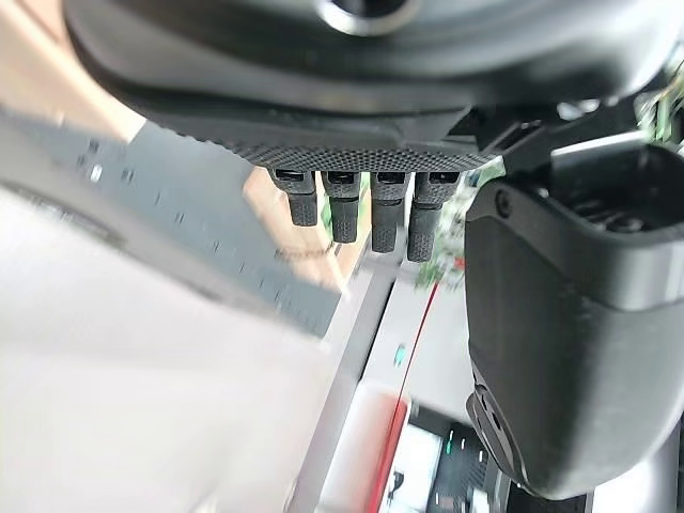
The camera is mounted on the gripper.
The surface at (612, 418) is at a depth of 2.5 in.
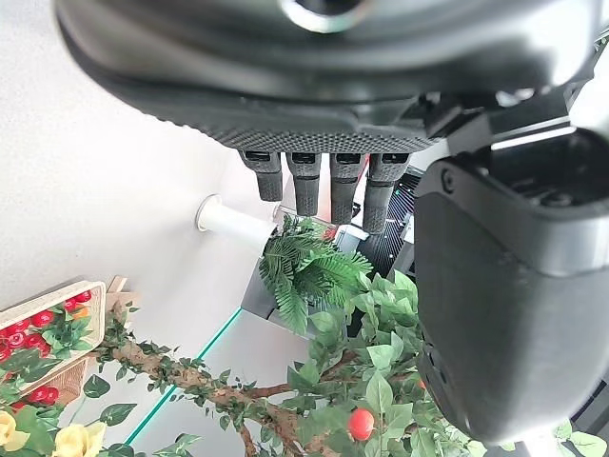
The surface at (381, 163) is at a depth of 5.2 in.
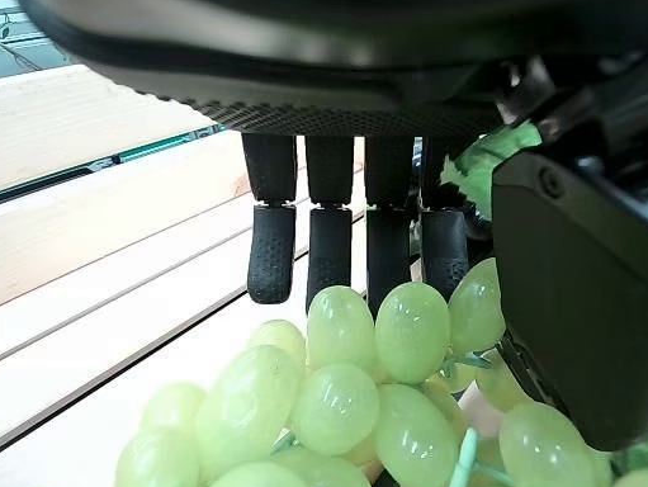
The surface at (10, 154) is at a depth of 10.3 in.
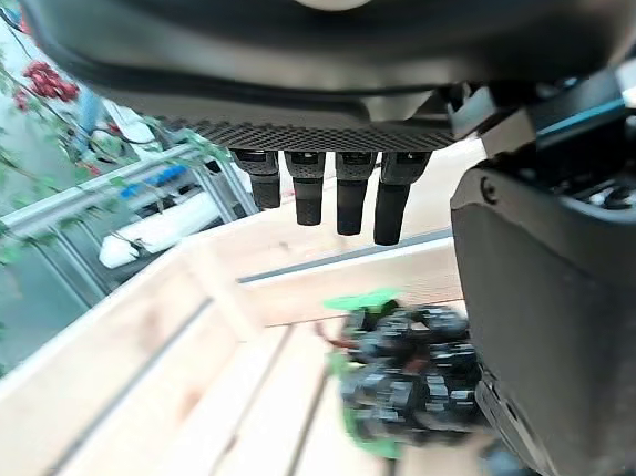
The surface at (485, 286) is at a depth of 3.1 in.
